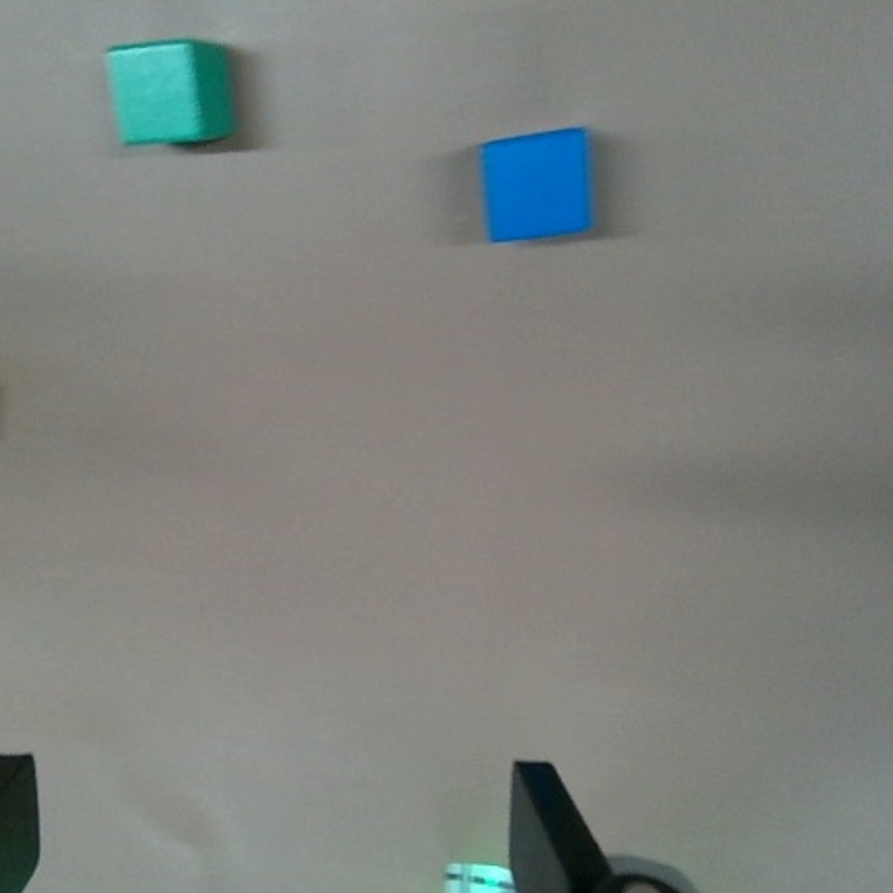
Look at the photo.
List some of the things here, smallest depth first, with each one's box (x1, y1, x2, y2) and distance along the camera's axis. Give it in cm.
blue cube: [482, 127, 593, 242], 40.5 cm
green cube: [106, 40, 234, 144], 42.7 cm

